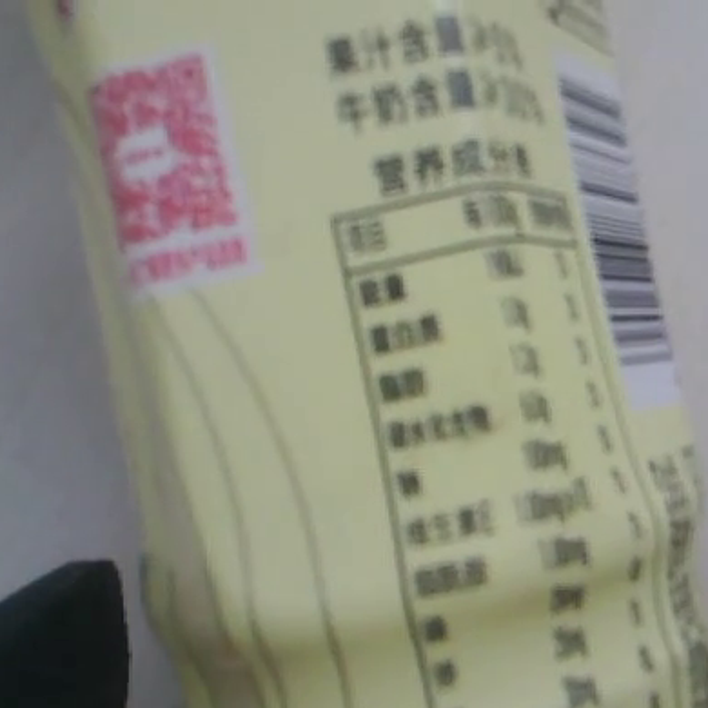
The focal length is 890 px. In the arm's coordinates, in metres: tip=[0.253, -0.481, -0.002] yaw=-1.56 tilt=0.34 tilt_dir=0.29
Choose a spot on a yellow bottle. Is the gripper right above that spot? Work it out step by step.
Yellow bottle: pixel (391, 456)
Going straight down, the gripper lands at: (492, 633)
Gap right in the image ≈ -0.004 m
Gap up in the image ≈ 0.028 m
Image right, in the arm's axes = (cos(yaw), sin(yaw)) = (cos(-1.56), sin(-1.56)) = (0.011, -1.000)
Image up, in the arm's axes = (-sin(yaw), cos(yaw)) = (1.000, 0.011)
Move = gap right × image right + gap up × image up = -0.004 × (0.011, -1.000) + 0.028 × (1.000, 0.011) = (0.028, 0.004) m
Target = tip + move = (0.253, -0.481) + (0.028, 0.004) = (0.281, -0.477) m
Length of the move = √(0.028² + 0.004²) = 0.028 m
Lined up (within 0.02 m)? 0.028 ≥ 0.02, so no
